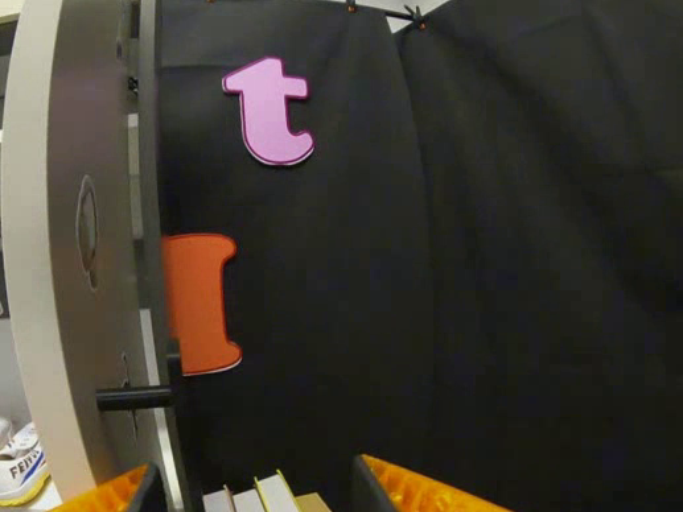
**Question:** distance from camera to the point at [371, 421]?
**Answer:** 94.3 cm.

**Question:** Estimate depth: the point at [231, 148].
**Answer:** 87.4 cm.

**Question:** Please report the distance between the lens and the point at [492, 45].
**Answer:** 87.8 cm.

